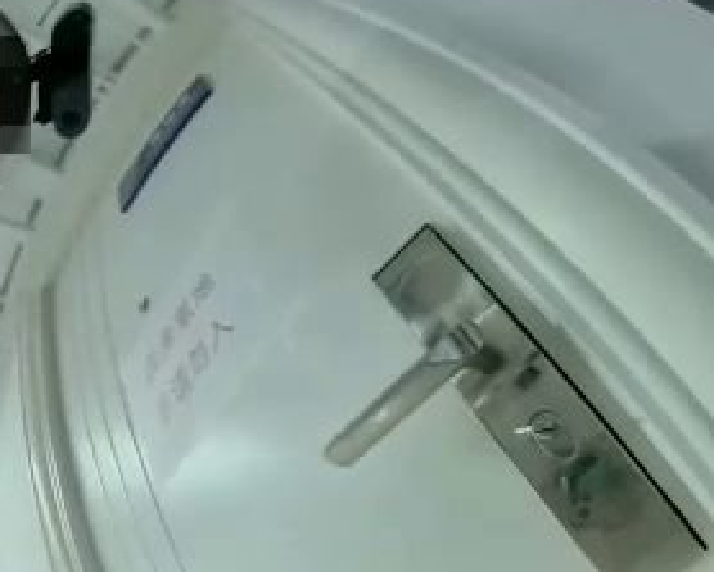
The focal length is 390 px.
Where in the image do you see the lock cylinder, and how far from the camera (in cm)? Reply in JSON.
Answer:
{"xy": [545, 437], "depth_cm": 21.8}

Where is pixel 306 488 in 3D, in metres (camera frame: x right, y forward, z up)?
(-0.055, 0.333, -0.180)

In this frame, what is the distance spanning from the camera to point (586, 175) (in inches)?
8.91

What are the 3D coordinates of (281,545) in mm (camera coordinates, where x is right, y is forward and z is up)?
(-89, 333, -242)

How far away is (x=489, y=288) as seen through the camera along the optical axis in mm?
284

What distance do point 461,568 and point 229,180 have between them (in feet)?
1.818

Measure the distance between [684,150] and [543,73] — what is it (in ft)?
0.435

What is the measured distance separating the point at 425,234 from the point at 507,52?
0.177 m

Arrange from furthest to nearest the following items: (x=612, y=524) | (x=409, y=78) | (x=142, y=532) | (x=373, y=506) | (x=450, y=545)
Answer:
1. (x=142, y=532)
2. (x=409, y=78)
3. (x=373, y=506)
4. (x=450, y=545)
5. (x=612, y=524)

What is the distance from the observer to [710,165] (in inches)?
7.58

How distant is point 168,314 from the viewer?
22.47 inches

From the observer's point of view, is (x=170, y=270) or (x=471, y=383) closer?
(x=471, y=383)

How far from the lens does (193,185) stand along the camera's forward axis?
2.123ft

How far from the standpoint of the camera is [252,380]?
41.7 cm

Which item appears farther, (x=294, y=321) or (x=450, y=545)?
(x=294, y=321)

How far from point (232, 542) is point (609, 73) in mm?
566

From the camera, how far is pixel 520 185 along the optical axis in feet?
0.857

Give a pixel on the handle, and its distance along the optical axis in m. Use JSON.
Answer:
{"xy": [401, 398], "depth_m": 0.231}

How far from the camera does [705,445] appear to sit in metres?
0.141
